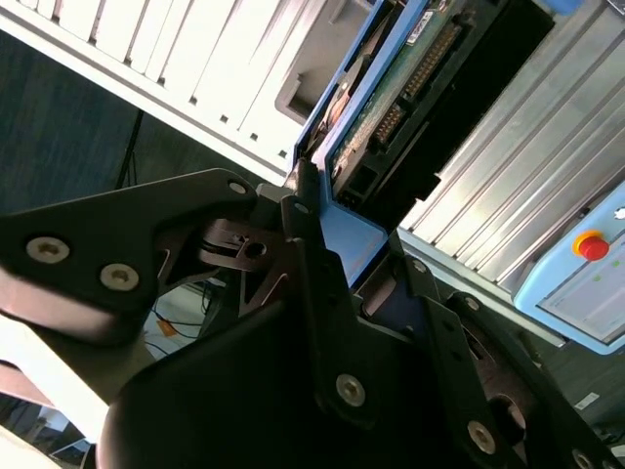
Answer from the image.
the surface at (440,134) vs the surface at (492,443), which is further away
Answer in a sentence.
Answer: The surface at (440,134) lies farther out.
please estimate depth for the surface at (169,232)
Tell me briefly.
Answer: 9.0 cm from the camera.
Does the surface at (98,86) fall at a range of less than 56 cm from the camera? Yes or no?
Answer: No.
